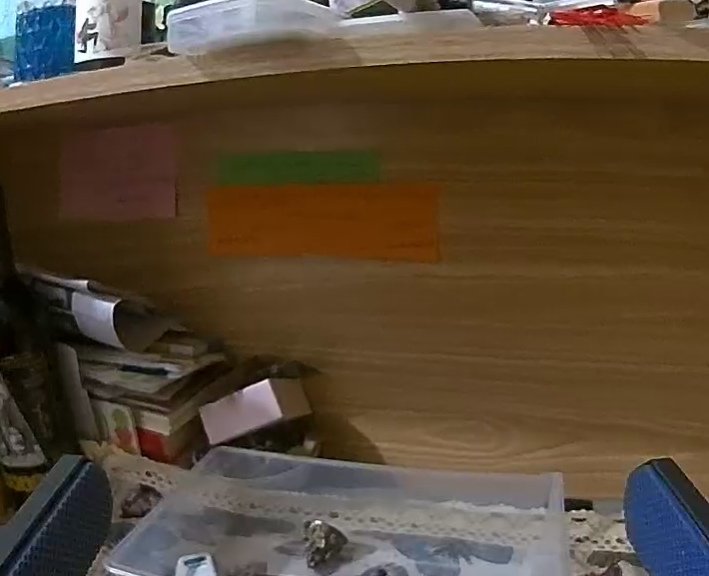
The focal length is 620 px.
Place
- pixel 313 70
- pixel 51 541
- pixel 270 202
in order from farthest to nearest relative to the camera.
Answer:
pixel 270 202
pixel 313 70
pixel 51 541

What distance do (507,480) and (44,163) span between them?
0.536 meters

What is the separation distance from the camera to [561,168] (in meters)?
0.448

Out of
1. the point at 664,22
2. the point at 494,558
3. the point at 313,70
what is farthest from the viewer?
the point at 494,558

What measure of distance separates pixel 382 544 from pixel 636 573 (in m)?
0.192

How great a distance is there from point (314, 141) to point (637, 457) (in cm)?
38.7

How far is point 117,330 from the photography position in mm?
462

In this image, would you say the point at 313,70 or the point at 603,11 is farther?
the point at 313,70

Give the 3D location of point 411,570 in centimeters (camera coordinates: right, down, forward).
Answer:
(4.1, 20.3, 40.9)

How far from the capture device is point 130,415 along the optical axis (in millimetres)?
475

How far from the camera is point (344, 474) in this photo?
1.404 ft

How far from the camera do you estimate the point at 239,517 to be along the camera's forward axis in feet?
1.527

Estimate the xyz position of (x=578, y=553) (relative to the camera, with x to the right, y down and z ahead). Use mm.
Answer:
(167, 199, 409)

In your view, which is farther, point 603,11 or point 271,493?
point 271,493

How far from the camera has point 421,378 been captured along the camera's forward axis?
52.0 centimetres

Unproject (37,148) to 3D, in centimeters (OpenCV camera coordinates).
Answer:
(-33.5, -14.8, 57.8)

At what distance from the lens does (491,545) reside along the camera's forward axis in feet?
1.407

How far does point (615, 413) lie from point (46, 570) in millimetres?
482

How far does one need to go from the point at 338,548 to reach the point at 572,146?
35.3 centimetres

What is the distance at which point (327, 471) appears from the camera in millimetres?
430

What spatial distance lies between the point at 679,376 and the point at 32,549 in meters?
0.493

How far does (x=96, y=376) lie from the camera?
46.3 centimetres

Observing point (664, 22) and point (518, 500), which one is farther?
point (518, 500)
